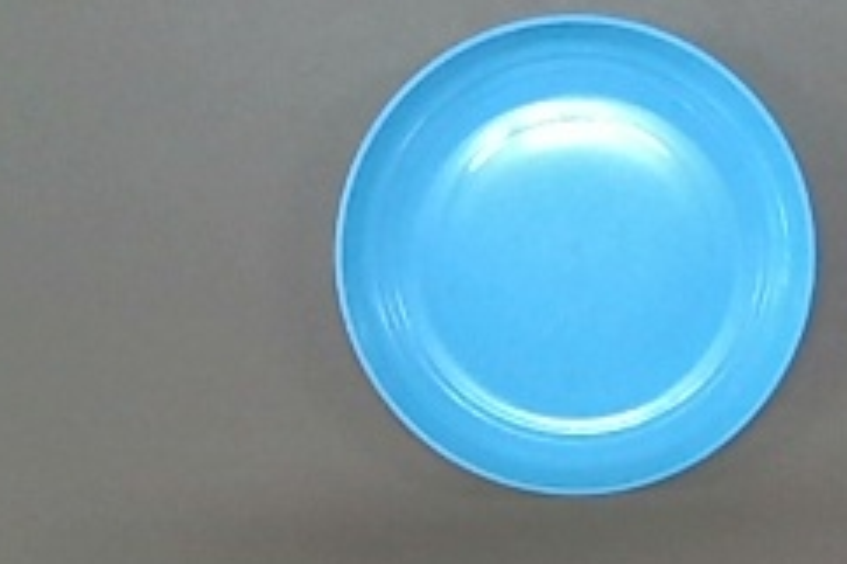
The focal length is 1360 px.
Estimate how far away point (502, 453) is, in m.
0.58
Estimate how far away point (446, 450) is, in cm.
57.0
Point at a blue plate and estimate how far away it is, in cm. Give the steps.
Pixel: (575, 222)
Edges: (337, 253), (813, 253)
Apparent size = 813 − 337 = 476 px
True size ≈ 19.6 cm
Distance = focal length × true size ÷ apparent size = 1360 × 19.6 ÷ 476 = 56.0 cm
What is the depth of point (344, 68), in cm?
57.2
